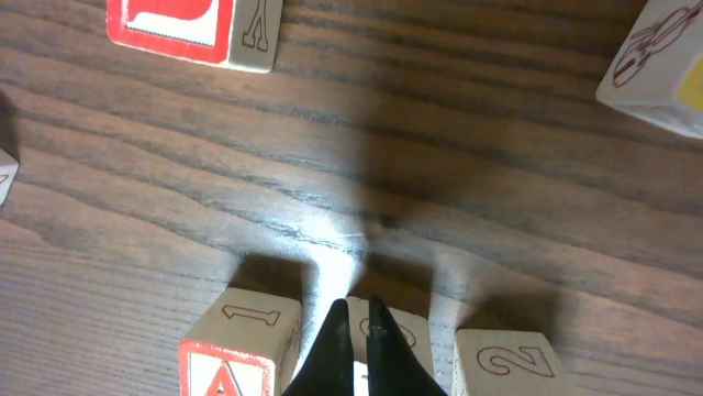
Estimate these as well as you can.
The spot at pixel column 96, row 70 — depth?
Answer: Roughly 0.115 m.
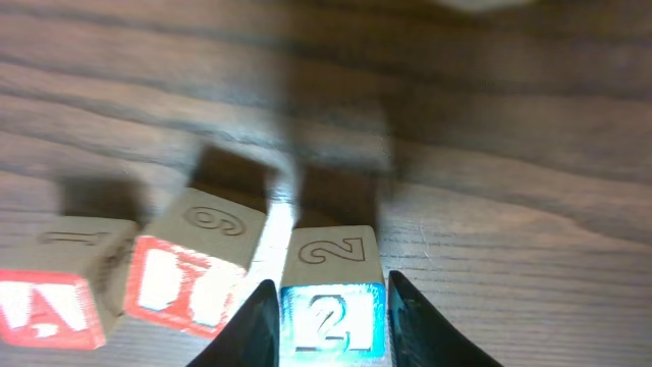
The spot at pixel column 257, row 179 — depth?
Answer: Roughly 0.111 m.
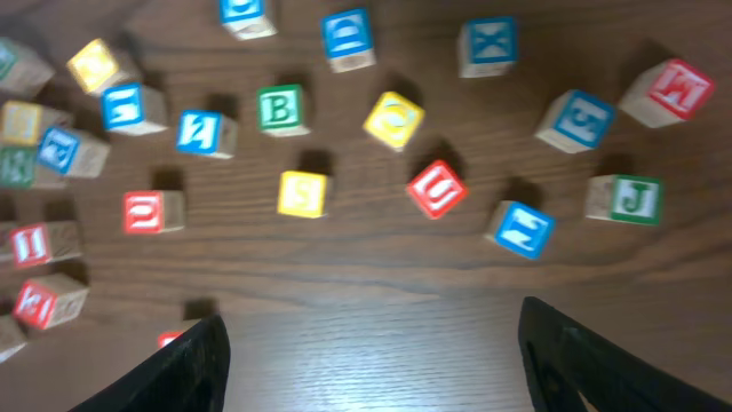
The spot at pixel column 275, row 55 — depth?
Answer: Roughly 0.293 m.
